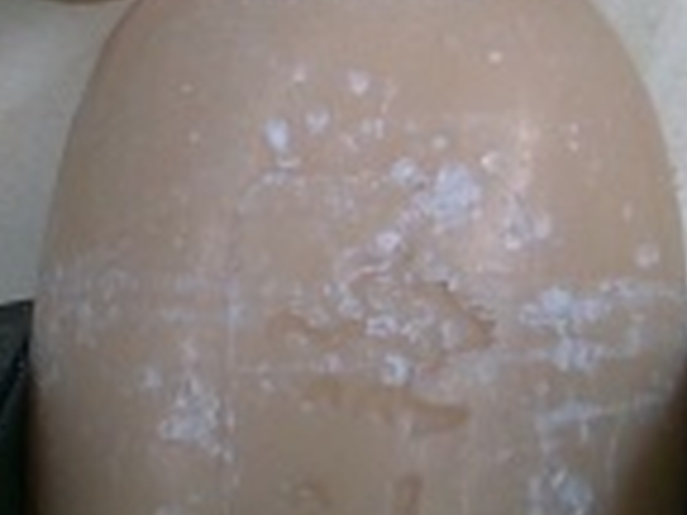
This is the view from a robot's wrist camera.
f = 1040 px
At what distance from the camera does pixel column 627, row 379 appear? about 0.081 m
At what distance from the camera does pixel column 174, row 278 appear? about 0.076 m
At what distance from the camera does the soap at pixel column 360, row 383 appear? about 0.074 m
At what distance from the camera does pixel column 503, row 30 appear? about 0.082 m
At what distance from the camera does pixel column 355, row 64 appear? about 0.078 m
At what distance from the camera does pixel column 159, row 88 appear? about 0.081 m
